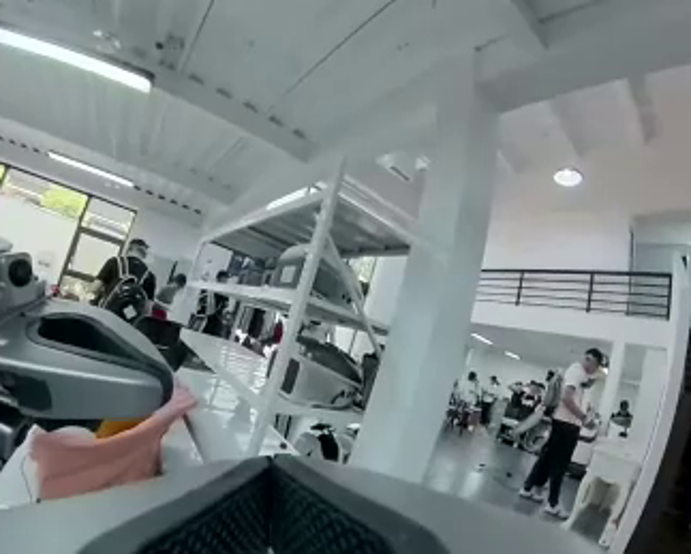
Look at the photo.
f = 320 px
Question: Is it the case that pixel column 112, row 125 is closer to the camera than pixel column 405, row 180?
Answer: yes

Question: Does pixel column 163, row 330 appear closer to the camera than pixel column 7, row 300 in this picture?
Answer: no

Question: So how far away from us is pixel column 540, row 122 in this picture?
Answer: 5.72 m

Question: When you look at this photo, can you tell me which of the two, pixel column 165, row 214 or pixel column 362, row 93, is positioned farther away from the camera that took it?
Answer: pixel column 165, row 214

